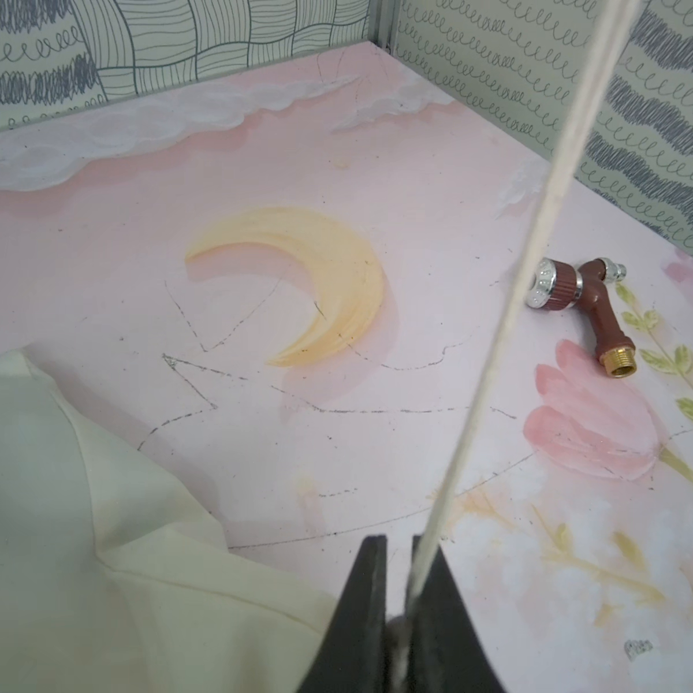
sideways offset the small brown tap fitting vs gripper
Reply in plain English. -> Centering the tool tip on the small brown tap fitting calls for a sideways translation of 13.2 cm to the right.
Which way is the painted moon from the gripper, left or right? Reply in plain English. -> With respect to the fingers, the painted moon is located on the left.
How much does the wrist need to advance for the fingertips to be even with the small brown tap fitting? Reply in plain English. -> Depth-wise, along the approach, the small brown tap fitting lies in front of the fingers by 23.0 cm.
